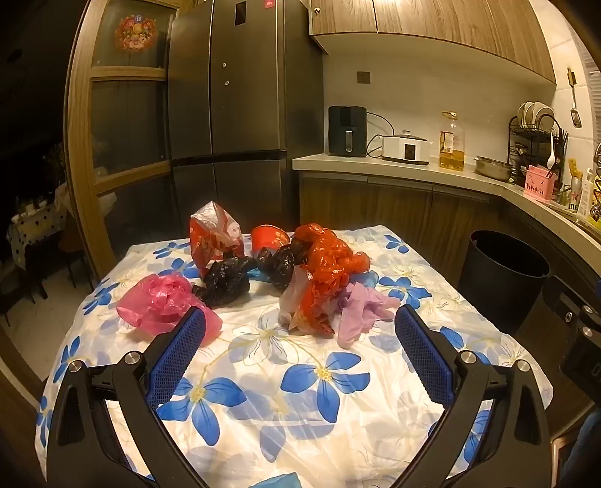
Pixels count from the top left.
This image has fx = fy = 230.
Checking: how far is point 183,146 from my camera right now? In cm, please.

Its depth is about 104.3 cm.

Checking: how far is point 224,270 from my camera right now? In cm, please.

Its depth is about 31.8 cm.

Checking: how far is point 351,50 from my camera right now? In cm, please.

Its depth is about 108.7 cm.

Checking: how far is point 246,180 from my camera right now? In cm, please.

Its depth is about 99.2 cm.

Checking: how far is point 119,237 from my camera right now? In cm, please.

Its depth is about 97.2 cm.

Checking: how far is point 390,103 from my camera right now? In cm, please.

Its depth is about 117.6 cm.

